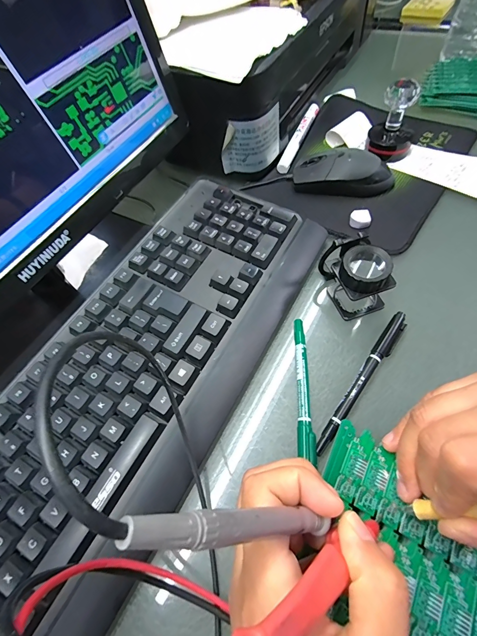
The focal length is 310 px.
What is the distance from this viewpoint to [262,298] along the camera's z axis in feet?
0.915

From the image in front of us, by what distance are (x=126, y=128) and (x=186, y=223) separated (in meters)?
0.102

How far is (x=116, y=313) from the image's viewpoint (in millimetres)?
265

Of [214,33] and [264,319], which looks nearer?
[264,319]

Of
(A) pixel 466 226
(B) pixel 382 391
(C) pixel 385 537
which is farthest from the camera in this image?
(A) pixel 466 226

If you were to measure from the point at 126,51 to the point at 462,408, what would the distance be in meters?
0.373

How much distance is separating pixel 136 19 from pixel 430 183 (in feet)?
1.127

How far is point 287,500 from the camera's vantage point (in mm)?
136

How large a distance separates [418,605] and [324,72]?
2.042ft

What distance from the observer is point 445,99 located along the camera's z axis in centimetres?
42.3

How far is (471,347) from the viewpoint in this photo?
254 mm

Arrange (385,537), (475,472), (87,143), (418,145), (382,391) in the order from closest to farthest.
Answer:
(475,472) → (385,537) → (382,391) → (87,143) → (418,145)

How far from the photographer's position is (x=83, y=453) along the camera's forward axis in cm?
21.5

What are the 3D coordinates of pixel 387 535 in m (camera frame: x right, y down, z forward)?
(0.084, 0.123, 0.174)

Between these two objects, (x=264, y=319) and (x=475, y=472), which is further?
(x=264, y=319)

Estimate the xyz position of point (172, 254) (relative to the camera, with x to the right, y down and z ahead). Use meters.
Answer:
(-0.063, -0.061, 0.295)

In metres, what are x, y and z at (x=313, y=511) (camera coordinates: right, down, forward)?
(0.034, 0.087, 0.138)

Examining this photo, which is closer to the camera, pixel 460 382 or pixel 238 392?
pixel 460 382

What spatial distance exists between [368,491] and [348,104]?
19.83 inches

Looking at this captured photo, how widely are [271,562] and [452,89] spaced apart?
57.7cm

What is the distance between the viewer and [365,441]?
20.0cm

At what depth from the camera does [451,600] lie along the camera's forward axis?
0.156 metres

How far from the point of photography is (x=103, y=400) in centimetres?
23.1
